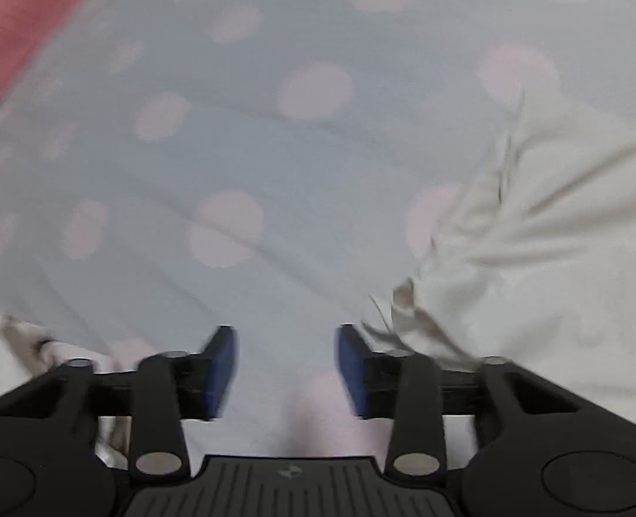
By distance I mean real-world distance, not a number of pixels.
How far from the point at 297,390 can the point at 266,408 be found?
0.025 m

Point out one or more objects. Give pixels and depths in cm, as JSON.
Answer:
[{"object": "spotted bedsheet", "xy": [262, 33], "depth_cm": 43.0}]

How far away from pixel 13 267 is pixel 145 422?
0.486 m

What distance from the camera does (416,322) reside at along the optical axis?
0.259 metres

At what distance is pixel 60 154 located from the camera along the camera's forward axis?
480 mm

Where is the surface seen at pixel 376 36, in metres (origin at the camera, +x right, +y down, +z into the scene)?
(0.058, -0.207, 0.374)

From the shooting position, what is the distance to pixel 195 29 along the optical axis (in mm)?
481

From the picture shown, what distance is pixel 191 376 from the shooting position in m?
0.101

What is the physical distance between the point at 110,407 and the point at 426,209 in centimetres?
25.0

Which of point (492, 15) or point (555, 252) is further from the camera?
point (492, 15)

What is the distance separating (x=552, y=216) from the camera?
0.249 metres

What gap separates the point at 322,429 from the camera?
25.9 cm

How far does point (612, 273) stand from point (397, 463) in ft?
0.765

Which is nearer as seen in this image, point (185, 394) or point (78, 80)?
point (185, 394)

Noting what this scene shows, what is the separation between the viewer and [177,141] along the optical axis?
406mm

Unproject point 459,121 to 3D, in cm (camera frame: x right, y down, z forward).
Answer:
(10.9, -10.3, 31.2)

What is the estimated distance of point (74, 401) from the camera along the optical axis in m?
0.074

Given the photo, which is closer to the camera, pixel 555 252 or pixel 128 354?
pixel 555 252
